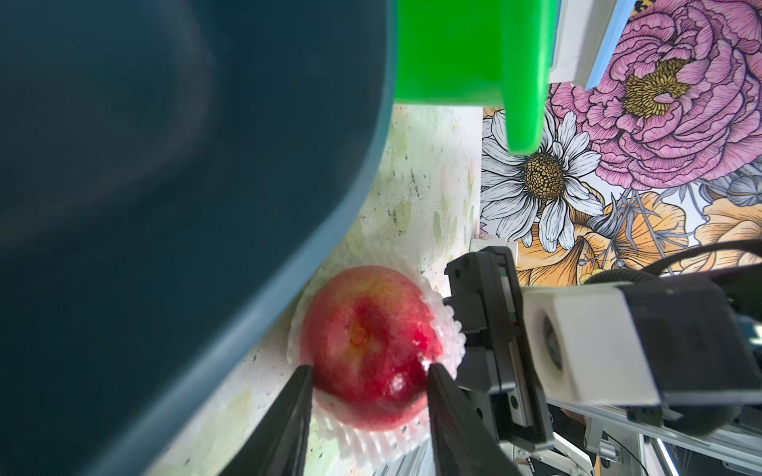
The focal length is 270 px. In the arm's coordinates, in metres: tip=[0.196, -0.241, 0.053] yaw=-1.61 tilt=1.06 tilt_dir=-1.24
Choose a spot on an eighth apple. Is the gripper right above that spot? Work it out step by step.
Eighth apple: pixel (368, 330)
Spot straight below the gripper: (373, 381)
Offset right in the picture ≈ 0.005 m
Offset up in the picture ≈ 0.013 m
Picture right, in the arm's axes = (cos(yaw), sin(yaw)) = (cos(-1.61), sin(-1.61)) = (-0.039, -0.999)
Picture up, in the arm's axes = (-sin(yaw), cos(yaw)) = (0.999, -0.039)
Move = offset right · picture right + offset up · picture up = 0.005 · (-0.039, -0.999) + 0.013 · (0.999, -0.039) = (0.013, -0.006) m
New position = tip + move = (0.196, -0.241) + (0.013, -0.006) = (0.209, -0.247) m
Distance to move = √(0.013² + (-0.006)²) = 0.014 m
Lined up (within 0.02 m)? 0.014 < 0.02, so yes
